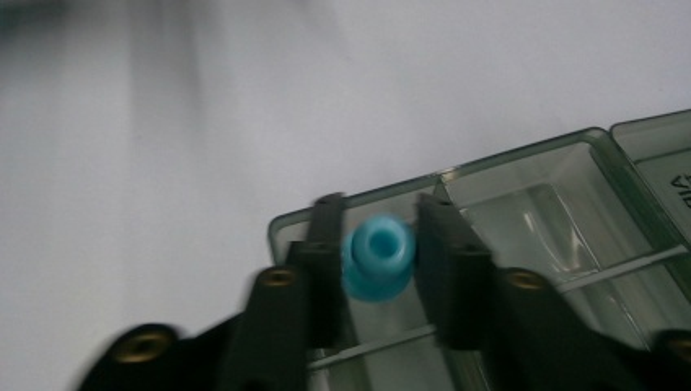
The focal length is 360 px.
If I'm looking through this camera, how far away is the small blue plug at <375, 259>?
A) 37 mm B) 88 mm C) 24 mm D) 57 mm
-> B
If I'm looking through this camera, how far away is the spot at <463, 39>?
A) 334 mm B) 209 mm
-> B
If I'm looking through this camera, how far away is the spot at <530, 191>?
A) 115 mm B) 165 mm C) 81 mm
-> B
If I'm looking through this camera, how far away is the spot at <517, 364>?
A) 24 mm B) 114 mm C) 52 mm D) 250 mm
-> C
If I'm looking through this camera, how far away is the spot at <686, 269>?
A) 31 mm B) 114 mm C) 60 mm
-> B
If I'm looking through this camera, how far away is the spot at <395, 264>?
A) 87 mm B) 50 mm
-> A
